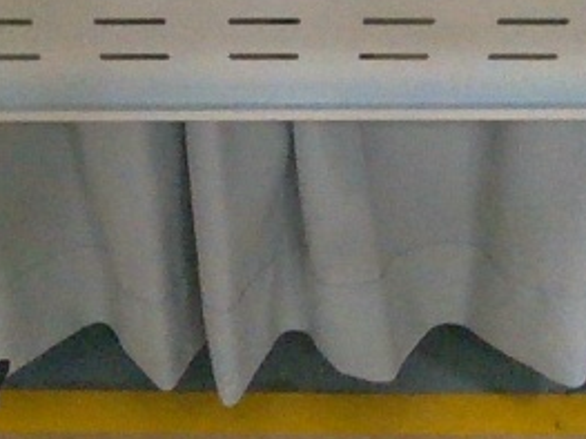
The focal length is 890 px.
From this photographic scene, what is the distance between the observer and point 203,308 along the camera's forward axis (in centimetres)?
69.7

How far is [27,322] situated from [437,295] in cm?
34.0

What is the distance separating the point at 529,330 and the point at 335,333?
0.15 metres

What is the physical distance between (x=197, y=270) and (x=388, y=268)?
16.1 cm

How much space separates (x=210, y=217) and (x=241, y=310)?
0.274 feet

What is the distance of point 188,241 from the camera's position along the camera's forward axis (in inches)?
28.31

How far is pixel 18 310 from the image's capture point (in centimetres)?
72.7

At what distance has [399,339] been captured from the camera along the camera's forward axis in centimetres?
74.8

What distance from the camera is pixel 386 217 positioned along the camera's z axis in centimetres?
75.1

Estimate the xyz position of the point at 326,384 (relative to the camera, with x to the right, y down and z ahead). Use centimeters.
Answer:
(2.9, 15.1, 84.7)

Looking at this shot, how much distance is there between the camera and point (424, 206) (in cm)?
75.2

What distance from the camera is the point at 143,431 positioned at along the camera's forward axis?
2.681 feet

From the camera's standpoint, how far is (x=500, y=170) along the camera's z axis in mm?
738

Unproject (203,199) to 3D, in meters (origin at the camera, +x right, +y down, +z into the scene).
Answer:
(-0.066, -0.016, 0.652)

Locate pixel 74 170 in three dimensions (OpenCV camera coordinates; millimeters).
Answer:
(-183, -41, 731)

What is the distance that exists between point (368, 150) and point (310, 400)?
253mm

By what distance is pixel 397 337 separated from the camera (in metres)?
0.75
